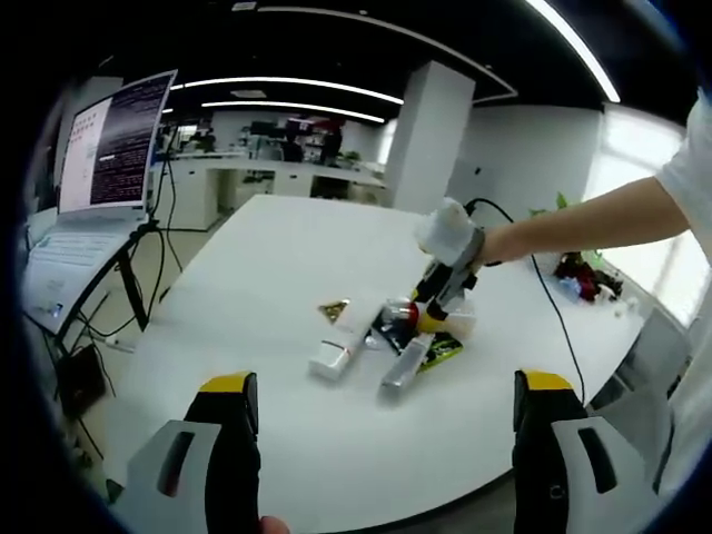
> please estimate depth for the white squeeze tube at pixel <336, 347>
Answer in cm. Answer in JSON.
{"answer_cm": 27.2}
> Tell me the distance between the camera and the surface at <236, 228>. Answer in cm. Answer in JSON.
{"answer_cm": 57.6}
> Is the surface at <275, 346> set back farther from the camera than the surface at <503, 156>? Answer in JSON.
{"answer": false}
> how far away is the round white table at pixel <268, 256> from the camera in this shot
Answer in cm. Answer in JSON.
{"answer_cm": 48.3}
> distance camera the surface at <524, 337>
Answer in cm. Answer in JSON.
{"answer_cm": 42.2}
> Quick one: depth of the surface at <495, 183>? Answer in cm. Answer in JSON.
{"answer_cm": 270.5}
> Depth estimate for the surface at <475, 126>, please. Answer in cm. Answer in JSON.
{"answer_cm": 297.9}
